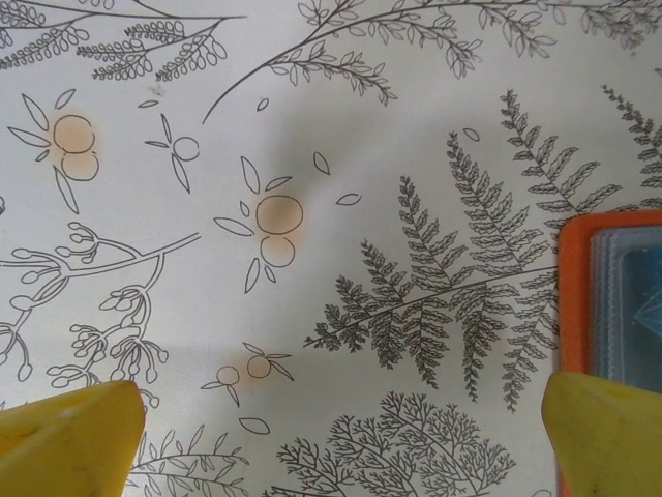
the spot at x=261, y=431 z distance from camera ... 11.7 cm
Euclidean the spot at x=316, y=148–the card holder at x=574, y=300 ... 8.7 cm
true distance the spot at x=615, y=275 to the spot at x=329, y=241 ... 8.1 cm
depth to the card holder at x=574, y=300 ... 11.7 cm
